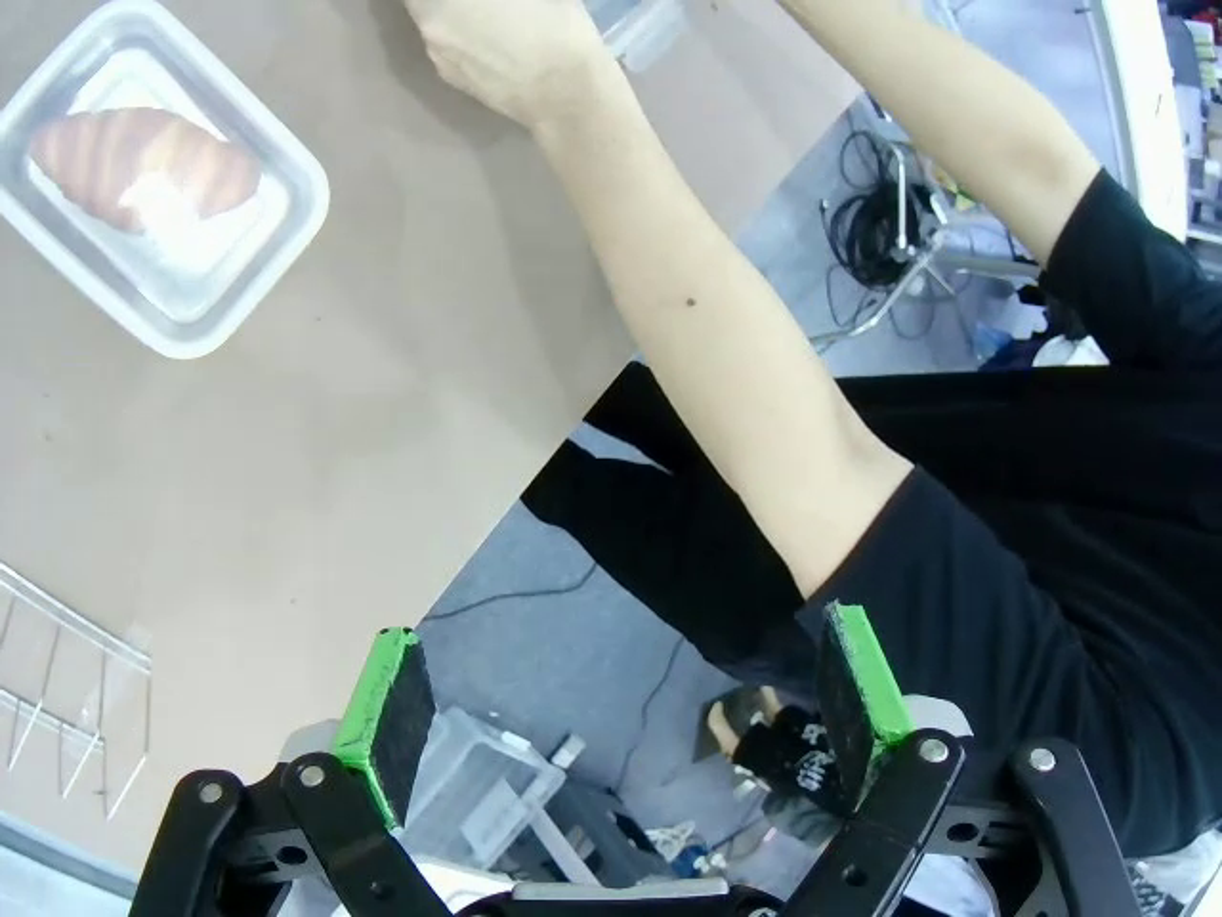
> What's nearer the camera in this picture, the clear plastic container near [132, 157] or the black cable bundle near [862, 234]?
The clear plastic container.
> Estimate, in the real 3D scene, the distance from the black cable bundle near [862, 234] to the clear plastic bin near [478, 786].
1927 mm.
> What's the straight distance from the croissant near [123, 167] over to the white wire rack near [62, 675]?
336 mm.
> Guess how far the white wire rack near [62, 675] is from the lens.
359 mm.
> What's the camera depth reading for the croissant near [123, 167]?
273 mm.
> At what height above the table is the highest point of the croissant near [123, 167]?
48 mm.
